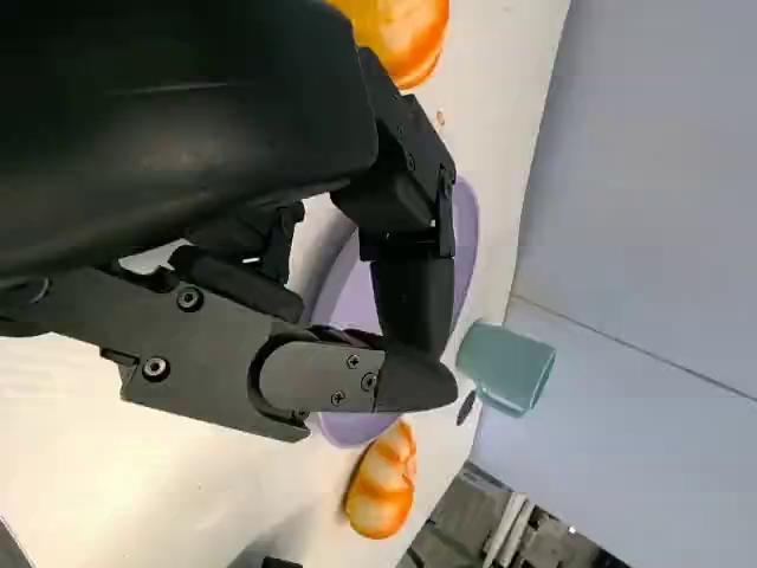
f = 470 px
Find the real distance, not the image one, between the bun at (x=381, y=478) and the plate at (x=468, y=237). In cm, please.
Best guess: 22.1 centimeters.
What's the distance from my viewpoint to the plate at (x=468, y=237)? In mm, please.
Looks like 360 millimeters.
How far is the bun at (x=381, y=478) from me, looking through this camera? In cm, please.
Around 40.5 centimeters.
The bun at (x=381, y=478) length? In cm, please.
close to 10.7 centimeters
